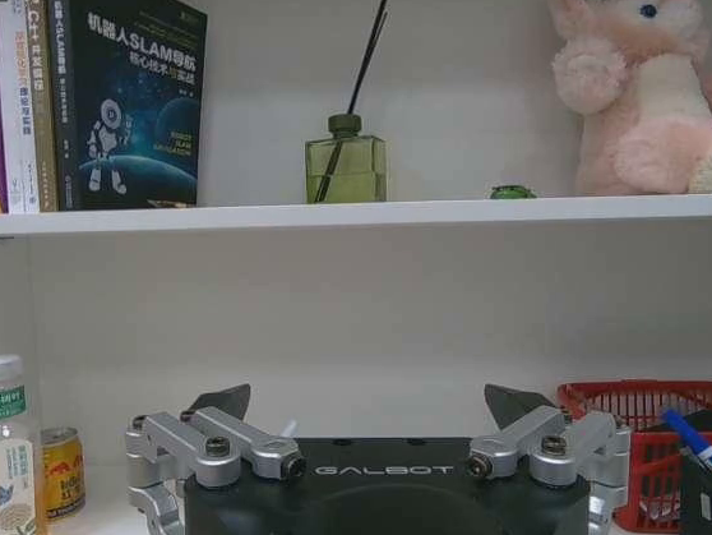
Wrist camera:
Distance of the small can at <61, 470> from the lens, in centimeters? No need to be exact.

I'd say 3 cm.

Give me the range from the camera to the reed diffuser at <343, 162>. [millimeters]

The camera is 32 mm from the reed diffuser at <343, 162>.

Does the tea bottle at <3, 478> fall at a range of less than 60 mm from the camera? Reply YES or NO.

YES

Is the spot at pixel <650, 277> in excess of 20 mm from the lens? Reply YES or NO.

YES

